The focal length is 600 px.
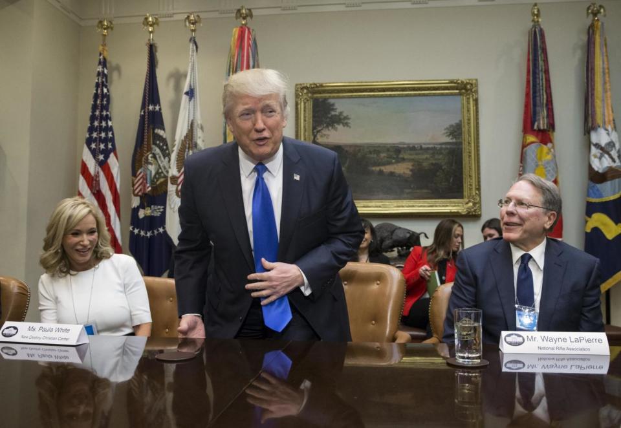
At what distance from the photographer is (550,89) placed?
601cm

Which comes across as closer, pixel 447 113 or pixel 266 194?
pixel 266 194

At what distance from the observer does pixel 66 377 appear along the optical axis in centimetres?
139

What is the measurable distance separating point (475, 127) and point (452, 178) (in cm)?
58

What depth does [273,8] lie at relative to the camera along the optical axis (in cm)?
666

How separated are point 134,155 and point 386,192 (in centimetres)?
268

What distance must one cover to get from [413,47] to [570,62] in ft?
5.33

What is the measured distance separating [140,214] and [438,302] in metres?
4.24

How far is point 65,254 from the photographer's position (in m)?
3.01

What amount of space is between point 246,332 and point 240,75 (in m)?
0.93

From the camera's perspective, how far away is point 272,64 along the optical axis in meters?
6.68

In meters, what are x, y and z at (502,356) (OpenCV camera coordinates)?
(0.53, 0.39, 1.66)

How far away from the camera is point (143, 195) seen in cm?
622

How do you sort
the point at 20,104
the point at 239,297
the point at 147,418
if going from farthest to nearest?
1. the point at 20,104
2. the point at 239,297
3. the point at 147,418

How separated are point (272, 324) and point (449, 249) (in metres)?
3.57

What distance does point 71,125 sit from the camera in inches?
265

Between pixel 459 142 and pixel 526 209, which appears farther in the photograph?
pixel 459 142

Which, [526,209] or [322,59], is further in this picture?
[322,59]

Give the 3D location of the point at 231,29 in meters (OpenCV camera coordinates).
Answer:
(-0.87, -2.05, 6.71)

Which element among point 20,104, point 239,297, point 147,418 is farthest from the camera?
point 20,104

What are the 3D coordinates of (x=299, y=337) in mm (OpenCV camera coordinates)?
(-40, 440, 2146)

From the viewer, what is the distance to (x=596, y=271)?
238 cm

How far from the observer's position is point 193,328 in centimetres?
221
